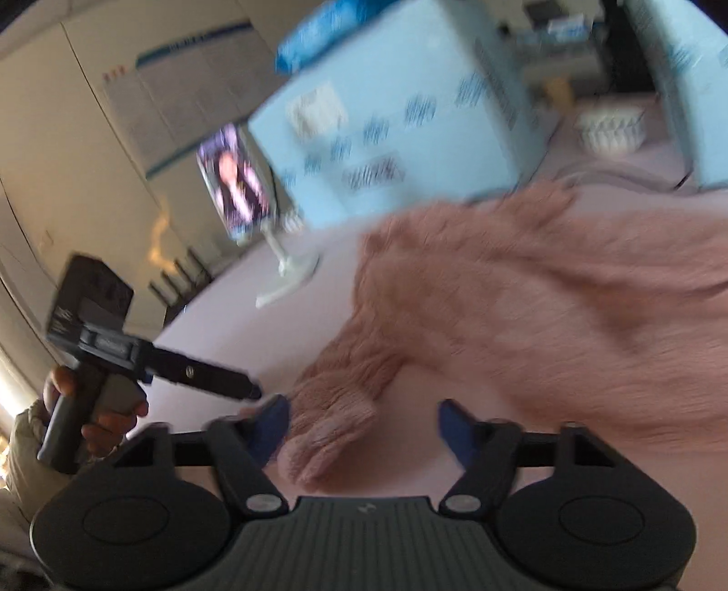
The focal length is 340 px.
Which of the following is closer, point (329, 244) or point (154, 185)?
point (329, 244)

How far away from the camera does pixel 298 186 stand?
636 millimetres

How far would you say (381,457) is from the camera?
18.1 cm

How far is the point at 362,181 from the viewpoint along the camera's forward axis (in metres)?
0.53

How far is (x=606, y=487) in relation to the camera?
49 millimetres

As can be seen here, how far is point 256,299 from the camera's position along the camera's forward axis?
462mm

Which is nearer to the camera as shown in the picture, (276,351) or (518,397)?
(518,397)

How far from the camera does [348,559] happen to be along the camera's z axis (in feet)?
0.13

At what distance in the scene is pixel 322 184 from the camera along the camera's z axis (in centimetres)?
59.1

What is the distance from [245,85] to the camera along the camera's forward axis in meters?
1.73

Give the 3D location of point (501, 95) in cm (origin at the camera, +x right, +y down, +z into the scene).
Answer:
(16.2, -27.2, 31.7)

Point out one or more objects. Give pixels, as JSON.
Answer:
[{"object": "sweater", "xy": [546, 309]}]

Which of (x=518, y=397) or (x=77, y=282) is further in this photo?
(x=77, y=282)

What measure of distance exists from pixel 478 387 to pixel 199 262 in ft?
6.41

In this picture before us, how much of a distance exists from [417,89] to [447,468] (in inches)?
15.99

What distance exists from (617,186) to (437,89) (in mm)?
231

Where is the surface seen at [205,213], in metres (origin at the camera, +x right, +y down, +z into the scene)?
(-0.954, -0.651, 1.802)

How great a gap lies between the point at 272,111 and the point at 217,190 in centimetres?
20.0
